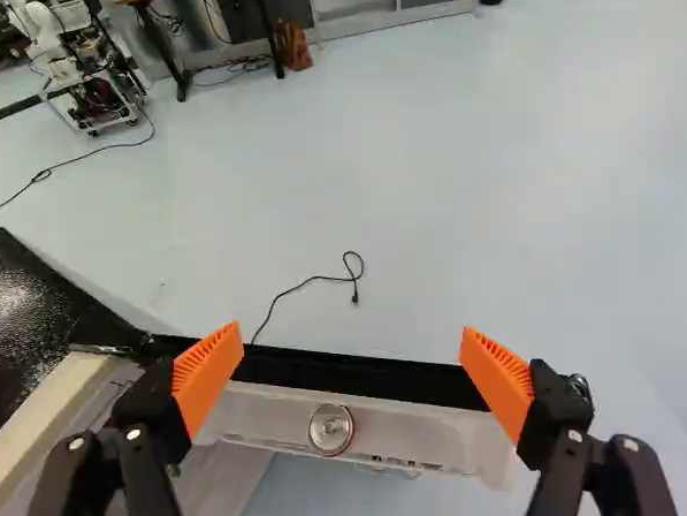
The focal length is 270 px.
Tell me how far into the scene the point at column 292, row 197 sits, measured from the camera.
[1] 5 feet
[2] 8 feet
1
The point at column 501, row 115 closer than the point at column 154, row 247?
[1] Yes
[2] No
2
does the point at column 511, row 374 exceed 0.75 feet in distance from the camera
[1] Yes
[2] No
2
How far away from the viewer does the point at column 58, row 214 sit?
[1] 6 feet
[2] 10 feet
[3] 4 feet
1
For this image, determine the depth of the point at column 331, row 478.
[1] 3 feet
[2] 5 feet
1
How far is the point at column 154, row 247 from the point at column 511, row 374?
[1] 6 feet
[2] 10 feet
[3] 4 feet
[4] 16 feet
1
